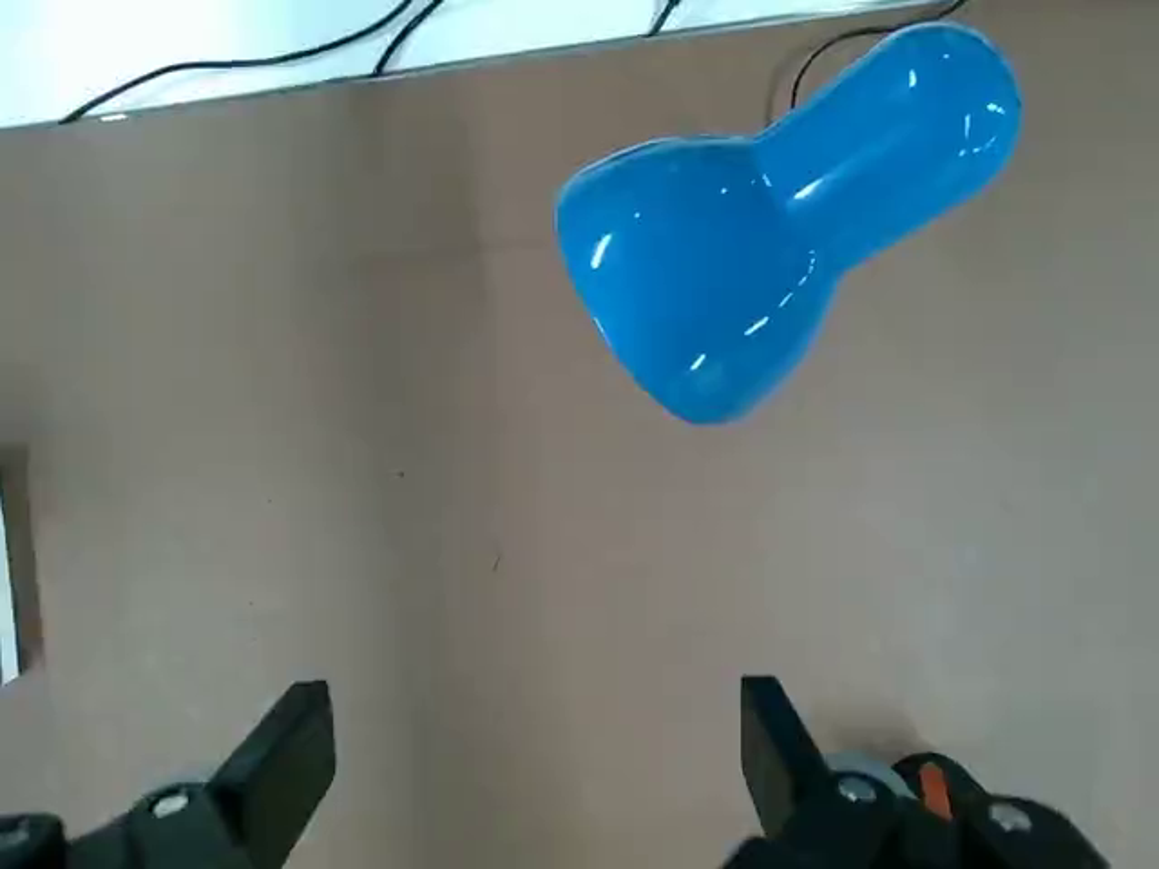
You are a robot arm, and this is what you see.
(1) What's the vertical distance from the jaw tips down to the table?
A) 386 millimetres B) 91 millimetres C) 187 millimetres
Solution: A
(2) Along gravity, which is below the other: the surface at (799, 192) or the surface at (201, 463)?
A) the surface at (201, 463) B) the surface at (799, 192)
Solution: A
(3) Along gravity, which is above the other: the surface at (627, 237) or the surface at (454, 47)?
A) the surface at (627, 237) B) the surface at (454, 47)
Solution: A
